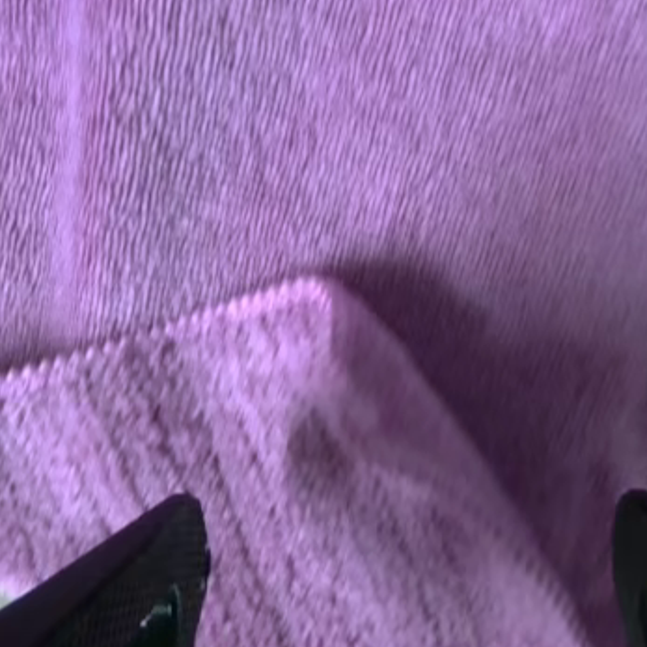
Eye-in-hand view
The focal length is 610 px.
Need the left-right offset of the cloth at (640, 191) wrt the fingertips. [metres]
Right 0.040 m.
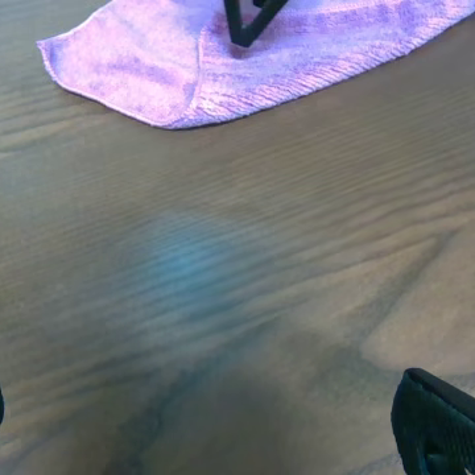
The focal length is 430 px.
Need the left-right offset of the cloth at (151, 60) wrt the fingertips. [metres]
Left 0.032 m.
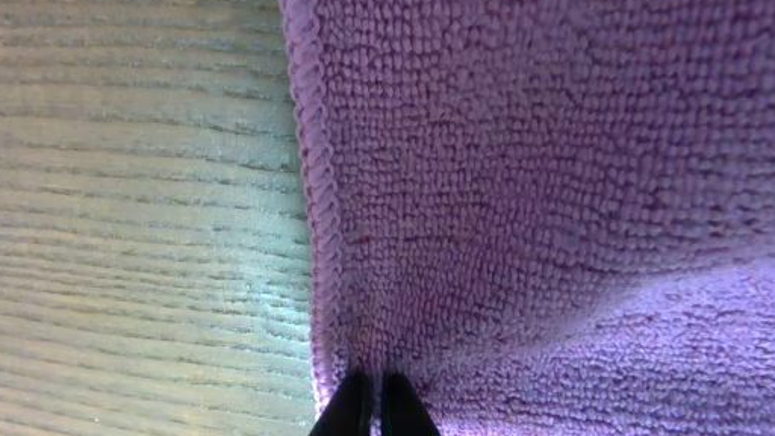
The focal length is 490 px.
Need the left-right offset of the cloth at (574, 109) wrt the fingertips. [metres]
Right 0.028 m.
